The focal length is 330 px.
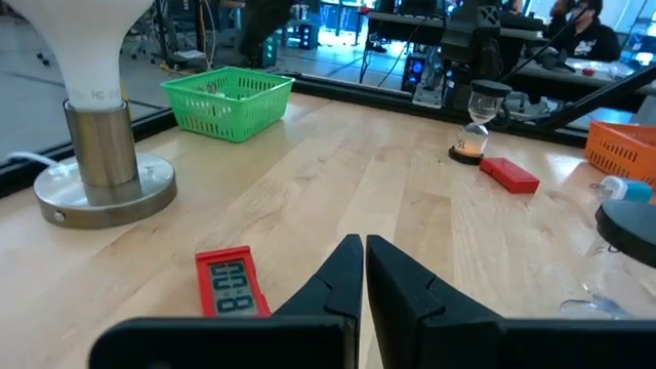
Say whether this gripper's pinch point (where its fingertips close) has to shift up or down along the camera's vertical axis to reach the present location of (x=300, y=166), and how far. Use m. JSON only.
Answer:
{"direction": "up", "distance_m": 0.043}

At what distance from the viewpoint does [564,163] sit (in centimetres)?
46.5

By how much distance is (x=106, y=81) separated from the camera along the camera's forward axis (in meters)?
0.228

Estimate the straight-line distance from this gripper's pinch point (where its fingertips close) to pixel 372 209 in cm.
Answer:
19.8

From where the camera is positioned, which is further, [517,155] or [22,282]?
[517,155]

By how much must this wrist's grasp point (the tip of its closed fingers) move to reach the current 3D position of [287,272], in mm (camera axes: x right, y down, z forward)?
(-39, 38, 116)

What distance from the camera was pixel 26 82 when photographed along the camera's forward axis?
2.906 meters

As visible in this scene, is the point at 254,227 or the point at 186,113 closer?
the point at 254,227

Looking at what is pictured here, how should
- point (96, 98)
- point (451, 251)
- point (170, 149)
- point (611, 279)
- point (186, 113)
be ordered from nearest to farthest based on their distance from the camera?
point (611, 279), point (96, 98), point (451, 251), point (170, 149), point (186, 113)

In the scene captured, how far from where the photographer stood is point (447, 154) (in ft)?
1.469

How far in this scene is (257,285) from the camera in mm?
197

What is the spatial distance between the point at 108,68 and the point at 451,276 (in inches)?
11.10

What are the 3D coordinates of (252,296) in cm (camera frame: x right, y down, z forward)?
(-4.4, 6.2, 18.8)

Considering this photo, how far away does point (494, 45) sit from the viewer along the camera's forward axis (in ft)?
1.728

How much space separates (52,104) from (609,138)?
335.6cm

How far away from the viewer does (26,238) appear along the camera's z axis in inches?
8.84

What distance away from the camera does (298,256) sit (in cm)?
24.0

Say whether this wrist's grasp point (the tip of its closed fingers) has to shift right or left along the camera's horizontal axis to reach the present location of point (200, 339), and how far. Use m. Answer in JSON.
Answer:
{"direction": "left", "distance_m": 0.024}

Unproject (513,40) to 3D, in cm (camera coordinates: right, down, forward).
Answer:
(45.3, -36.7, 81.7)

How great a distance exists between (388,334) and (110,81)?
253 mm

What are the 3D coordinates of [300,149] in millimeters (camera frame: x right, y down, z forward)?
(-37, -48, 408)

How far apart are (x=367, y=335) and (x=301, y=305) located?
0.144m

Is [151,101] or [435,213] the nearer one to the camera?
[435,213]

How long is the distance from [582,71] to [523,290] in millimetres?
882

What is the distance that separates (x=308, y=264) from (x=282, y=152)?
7.50 inches

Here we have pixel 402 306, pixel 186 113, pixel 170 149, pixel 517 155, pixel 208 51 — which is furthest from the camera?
pixel 208 51

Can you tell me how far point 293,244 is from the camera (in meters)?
0.251
